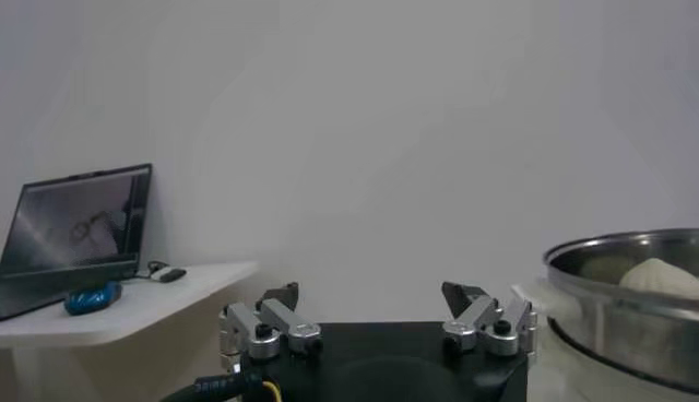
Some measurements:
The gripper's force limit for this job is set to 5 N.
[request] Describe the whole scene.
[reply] A robot gripper with two open metal jaws faces a plain pale wall. On the left, an open dark laptop sits on a white table with a blue mouse-like object and a small dark item with a cable. On the right is a shiny round metal pot with something whitish inside.
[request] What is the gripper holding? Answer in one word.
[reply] Nothing
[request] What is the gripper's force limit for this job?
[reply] The gripper's force limit is 5 N.
[request] is point (440, 263) nearer to camera compared to point (144, 48)
Answer yes or no.
[reply] yes
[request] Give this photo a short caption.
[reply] Open gripper between laptop and metal pot
[request] Please verify whether the lens is less than 30 centimeters from point (245, 288). Answer yes or no.
[reply] no
[request] How far does point (442, 91) lie from the point of view of this shot? Give it in cm. Number only.
[reply] 65.6
[request] Okay, point (642, 51) versus the laptop near (76, 234): which one's closer to the camera?
[reply] point (642, 51)
